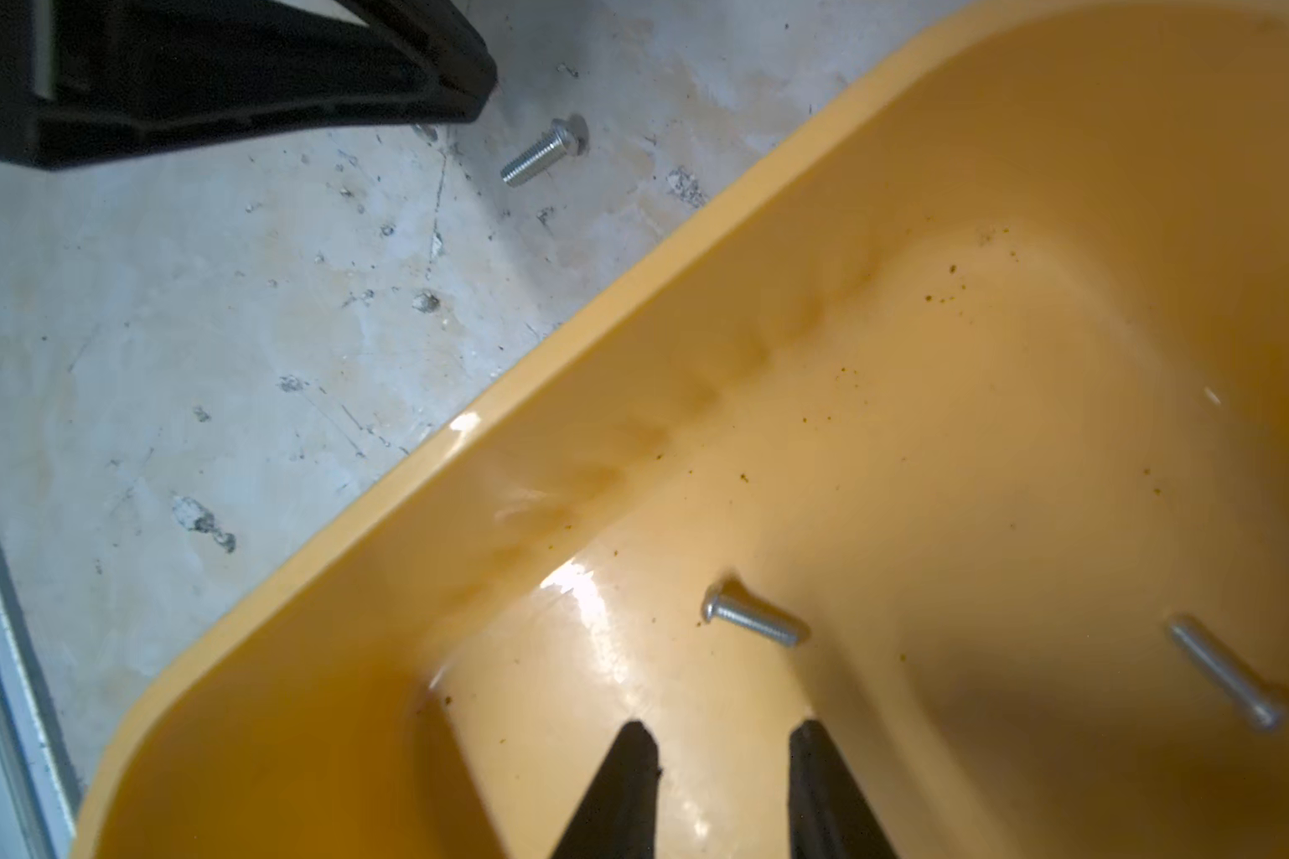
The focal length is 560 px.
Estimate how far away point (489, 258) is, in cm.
16.3
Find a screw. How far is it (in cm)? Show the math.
Position in the image: (560, 144)
Endpoints: (503, 168), (584, 128)
Size in pixels = √((584 - 503)² + (168 - 128)²) = 90 px
True size ≈ 2.5 cm
Depth = focal length × true size / size in pixels = 560 × 2.5 / 90 = 15.6 cm
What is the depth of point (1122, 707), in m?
0.123
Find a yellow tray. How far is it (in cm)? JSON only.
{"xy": [1046, 371], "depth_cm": 12.9}
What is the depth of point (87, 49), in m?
0.083
